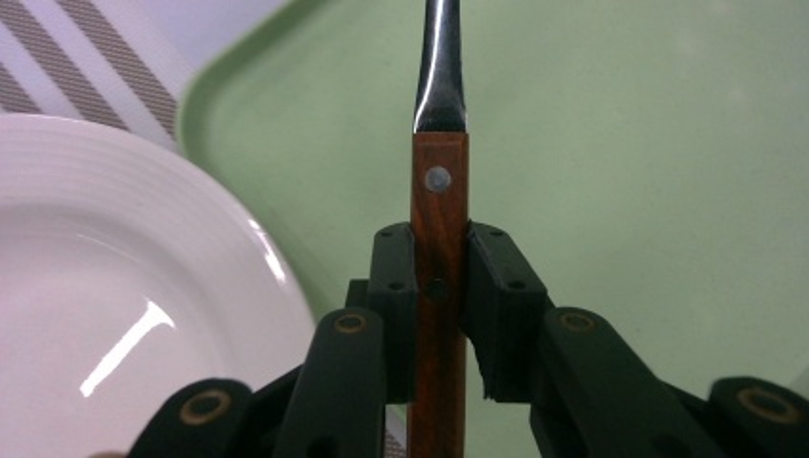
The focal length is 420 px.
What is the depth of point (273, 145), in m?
0.180
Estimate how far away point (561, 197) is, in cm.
18.8
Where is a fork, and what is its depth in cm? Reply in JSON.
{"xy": [439, 205], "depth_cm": 9.0}
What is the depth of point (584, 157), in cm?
19.1
